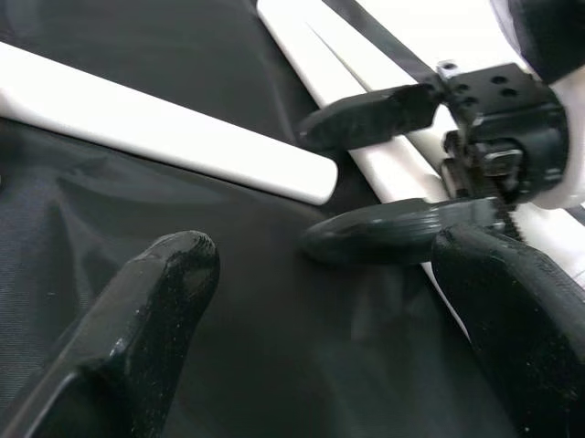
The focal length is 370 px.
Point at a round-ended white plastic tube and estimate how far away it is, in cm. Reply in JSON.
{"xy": [174, 138], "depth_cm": 15.2}
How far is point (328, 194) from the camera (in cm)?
17.9
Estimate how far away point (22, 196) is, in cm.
12.8
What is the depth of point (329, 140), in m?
0.193
